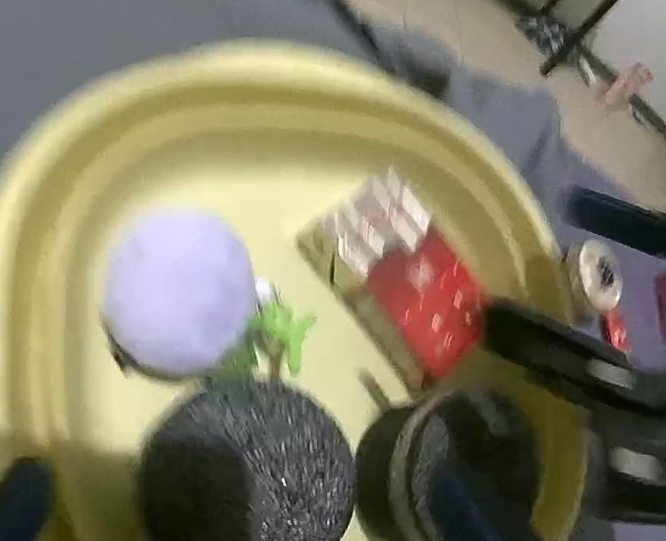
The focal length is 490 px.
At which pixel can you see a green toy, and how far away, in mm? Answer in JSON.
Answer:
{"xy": [282, 338], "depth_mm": 162}

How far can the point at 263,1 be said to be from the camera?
24.1cm

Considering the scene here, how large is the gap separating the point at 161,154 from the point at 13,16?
0.126m

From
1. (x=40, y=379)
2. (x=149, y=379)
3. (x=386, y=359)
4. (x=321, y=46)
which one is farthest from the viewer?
(x=321, y=46)

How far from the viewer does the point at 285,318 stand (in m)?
0.165

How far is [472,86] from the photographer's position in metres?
0.273

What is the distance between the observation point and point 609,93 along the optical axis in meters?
1.608

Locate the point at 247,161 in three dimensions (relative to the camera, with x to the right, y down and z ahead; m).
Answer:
(-0.032, -0.043, 0.183)

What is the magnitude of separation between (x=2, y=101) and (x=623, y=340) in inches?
13.87

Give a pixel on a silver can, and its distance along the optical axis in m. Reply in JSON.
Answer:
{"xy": [597, 275], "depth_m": 0.244}

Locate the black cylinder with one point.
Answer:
(251, 487)

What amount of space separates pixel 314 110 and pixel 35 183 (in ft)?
0.368

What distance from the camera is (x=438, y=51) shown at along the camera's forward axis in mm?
267

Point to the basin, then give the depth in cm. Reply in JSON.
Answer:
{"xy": [23, 252], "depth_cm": 11.3}

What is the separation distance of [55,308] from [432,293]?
0.134 meters

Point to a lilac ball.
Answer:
[180, 295]

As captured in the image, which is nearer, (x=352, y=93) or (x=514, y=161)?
(x=352, y=93)

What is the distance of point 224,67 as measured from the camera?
0.162m

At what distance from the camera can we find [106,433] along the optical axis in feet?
0.423

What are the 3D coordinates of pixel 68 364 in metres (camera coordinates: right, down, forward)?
(-0.077, 0.027, 0.125)

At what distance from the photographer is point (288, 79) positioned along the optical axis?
0.579 feet

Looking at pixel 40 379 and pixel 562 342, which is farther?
pixel 562 342
